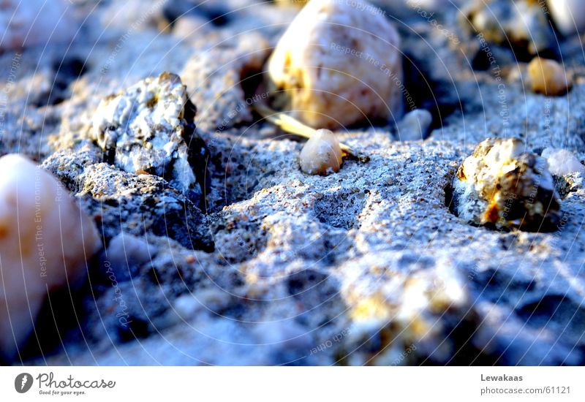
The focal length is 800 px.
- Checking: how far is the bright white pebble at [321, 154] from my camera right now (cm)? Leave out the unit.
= 16.0
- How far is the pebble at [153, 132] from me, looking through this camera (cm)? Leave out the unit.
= 16.2
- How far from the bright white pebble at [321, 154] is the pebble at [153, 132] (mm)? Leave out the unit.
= 34
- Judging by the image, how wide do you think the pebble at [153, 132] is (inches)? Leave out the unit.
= 0.8
